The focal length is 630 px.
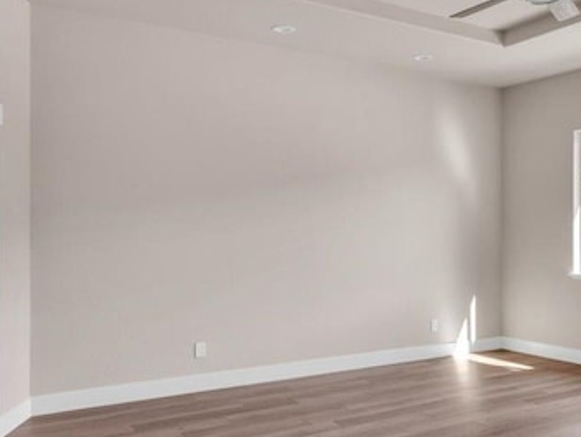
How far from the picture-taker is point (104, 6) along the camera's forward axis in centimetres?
477

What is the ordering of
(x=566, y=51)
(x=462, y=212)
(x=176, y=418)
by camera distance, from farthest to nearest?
(x=462, y=212) > (x=566, y=51) > (x=176, y=418)

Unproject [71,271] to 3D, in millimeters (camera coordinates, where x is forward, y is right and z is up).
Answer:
(4877, -1583, -395)

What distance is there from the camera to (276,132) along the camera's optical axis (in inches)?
223

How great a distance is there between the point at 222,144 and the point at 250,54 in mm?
829

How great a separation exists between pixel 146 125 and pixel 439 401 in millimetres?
3142

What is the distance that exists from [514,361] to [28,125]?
4809mm

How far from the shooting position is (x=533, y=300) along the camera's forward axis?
21.5 feet

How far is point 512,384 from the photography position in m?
5.24

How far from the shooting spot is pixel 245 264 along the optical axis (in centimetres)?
548

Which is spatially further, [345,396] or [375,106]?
[375,106]

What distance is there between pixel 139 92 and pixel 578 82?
418cm

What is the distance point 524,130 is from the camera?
22.1 ft

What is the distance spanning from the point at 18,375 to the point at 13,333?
0.31 meters

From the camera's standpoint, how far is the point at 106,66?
5.03 meters

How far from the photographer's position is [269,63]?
565 cm

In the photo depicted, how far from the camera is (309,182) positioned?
5.81 meters

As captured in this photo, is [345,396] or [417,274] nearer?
[345,396]

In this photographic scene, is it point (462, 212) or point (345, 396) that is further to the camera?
point (462, 212)

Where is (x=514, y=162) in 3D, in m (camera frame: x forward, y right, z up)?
(6.83, 2.50, 0.63)

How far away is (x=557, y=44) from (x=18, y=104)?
13.9 feet

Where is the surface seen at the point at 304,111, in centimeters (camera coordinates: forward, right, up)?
(582, 14, 96)

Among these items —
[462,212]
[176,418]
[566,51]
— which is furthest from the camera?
[462,212]
